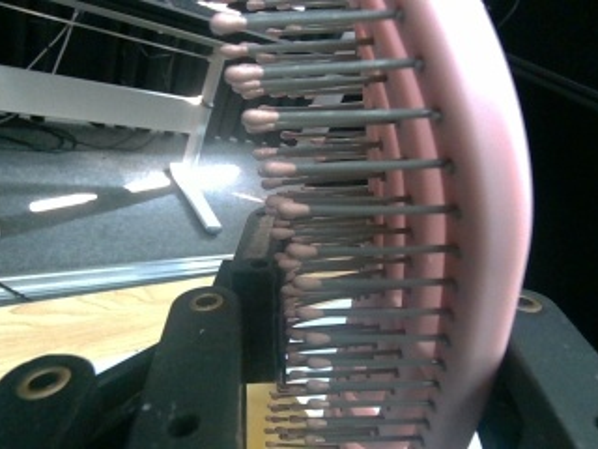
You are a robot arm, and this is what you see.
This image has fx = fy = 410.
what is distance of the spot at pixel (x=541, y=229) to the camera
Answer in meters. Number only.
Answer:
1.133
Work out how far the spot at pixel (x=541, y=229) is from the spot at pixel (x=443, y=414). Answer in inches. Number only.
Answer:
49.2
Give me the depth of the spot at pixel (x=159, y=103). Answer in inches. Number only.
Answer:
62.5
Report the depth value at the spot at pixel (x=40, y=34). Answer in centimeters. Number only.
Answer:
147.4
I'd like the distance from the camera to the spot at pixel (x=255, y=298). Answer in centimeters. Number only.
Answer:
8.3
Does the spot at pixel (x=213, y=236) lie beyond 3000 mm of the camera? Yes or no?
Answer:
No
